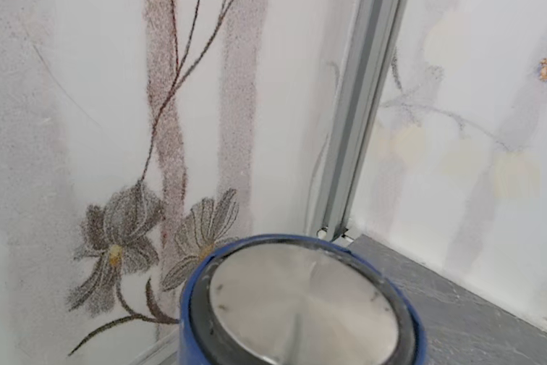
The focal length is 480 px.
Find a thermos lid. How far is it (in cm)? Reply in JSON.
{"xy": [302, 324], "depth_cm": 12.1}
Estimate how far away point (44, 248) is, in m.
0.31
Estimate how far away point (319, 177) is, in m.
0.54
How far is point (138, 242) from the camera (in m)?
0.38
